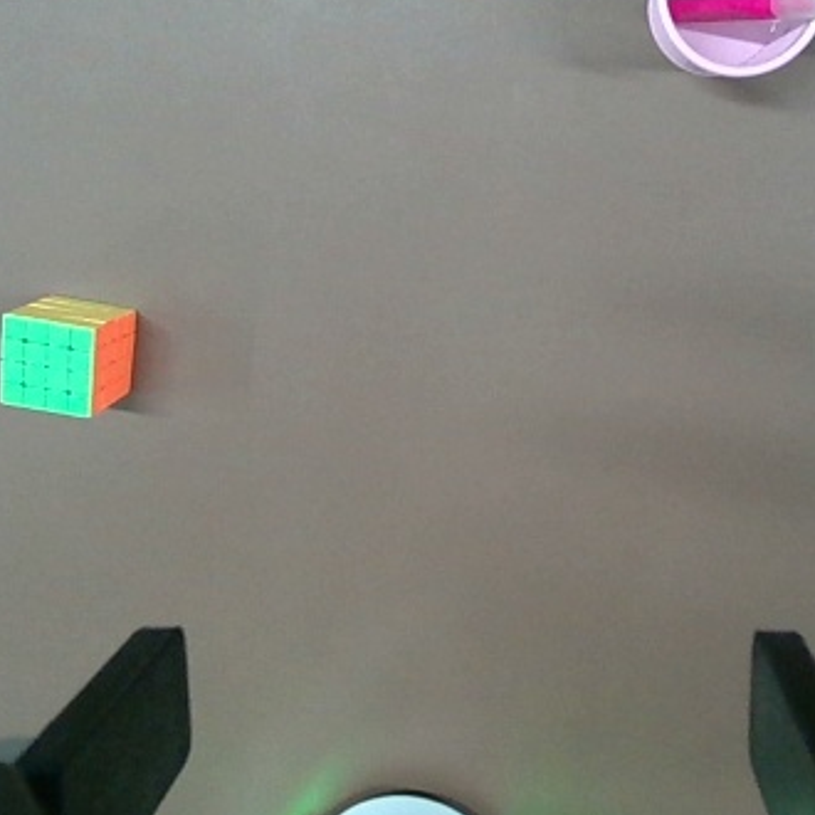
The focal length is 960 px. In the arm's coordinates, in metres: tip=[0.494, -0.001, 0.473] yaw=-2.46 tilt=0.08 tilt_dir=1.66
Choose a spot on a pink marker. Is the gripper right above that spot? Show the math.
Pink marker: pixel (796, 8)
Spot straight below the gripper: (549, 311)
Gap right in the picture ≈ 0.134 m
Gap up in the picture ≈ 0.171 m
Picture right, in the arm's axes = (cos(yaw), sin(yaw)) = (cos(-2.46), sin(-2.46)) = (-0.777, -0.630)
Picture up, in the arm's axes = (-sin(yaw), cos(yaw)) = (0.630, -0.777)
Move = gap right × picture right + gap up × picture up = 0.134 × (-0.777, -0.630) + 0.171 × (0.630, -0.777) = (0.004, -0.217) m
New position = tip + move = (0.494, -0.001) + (0.004, -0.217) = (0.498, -0.218) m
Length of the move = √(0.004² + (-0.217)²) = 0.217 m
Lined up (within 0.02 m)? 0.217 ≥ 0.02, so no
